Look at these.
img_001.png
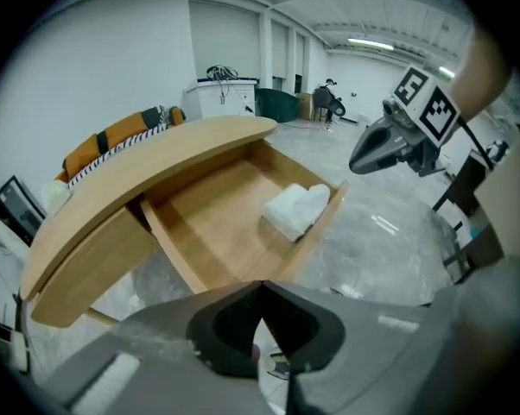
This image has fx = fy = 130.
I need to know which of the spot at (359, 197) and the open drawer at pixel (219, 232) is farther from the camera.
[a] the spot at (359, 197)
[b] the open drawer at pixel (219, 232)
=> [a] the spot at (359, 197)
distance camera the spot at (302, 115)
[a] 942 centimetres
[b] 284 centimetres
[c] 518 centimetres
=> [b] 284 centimetres
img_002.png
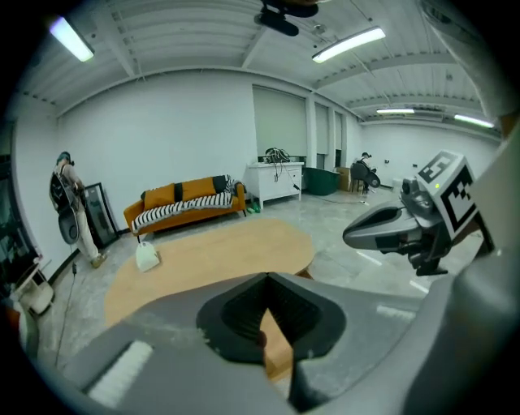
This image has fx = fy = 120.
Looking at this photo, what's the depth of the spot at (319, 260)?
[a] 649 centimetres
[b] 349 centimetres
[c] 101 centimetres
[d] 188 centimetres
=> [c] 101 centimetres
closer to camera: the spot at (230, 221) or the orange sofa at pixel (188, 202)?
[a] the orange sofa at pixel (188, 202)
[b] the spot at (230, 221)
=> [a] the orange sofa at pixel (188, 202)
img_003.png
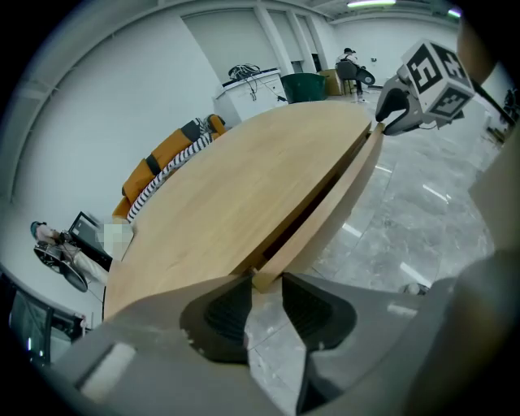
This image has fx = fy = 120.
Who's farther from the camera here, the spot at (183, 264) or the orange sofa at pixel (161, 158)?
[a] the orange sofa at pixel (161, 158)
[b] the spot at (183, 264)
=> [a] the orange sofa at pixel (161, 158)
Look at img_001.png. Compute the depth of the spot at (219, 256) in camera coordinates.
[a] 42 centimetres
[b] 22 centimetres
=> [b] 22 centimetres
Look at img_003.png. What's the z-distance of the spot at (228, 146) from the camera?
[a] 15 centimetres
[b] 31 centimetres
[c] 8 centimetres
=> [b] 31 centimetres
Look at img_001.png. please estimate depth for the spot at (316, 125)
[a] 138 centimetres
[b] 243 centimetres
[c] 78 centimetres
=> [b] 243 centimetres
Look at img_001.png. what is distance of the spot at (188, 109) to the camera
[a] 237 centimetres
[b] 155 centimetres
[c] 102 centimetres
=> [b] 155 centimetres
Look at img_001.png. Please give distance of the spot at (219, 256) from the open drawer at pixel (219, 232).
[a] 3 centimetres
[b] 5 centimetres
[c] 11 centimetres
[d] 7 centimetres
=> [b] 5 centimetres
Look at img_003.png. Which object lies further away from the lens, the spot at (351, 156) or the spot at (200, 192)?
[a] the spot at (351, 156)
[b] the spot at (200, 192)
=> [b] the spot at (200, 192)
